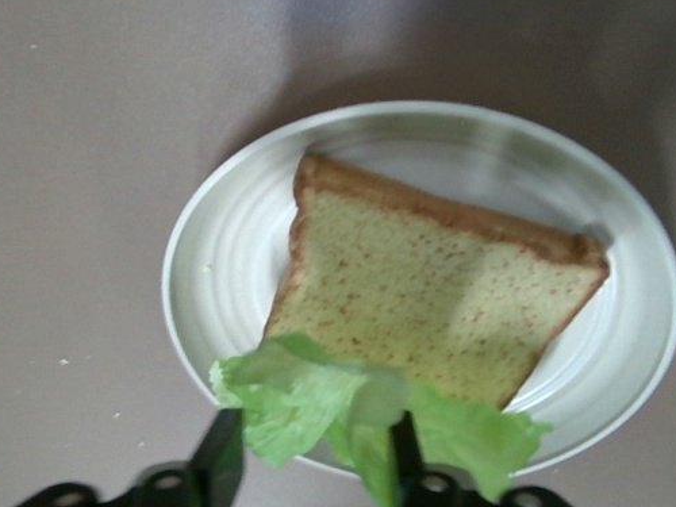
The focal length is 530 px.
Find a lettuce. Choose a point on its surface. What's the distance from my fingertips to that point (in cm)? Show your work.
Where the fingertips would meet: at (317, 440), depth ≈ 16.4 cm
Lettuce: at (302, 396), depth ≈ 14.8 cm
Ahead = object depth - fingertip depth = 14.8 - 16.4 = -1.6 cm
Right of the fingertips ≈ -0.3 cm
Down from the fingertips ≈ -1.8 cm
Straight-line distance = √(ahead² + right² + down²) = √((-1.6)² + (-0.3)² + (-1.8)²) = 2.4 cm
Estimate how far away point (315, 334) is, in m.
0.21
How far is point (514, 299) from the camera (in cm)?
19.2
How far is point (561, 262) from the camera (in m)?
0.19
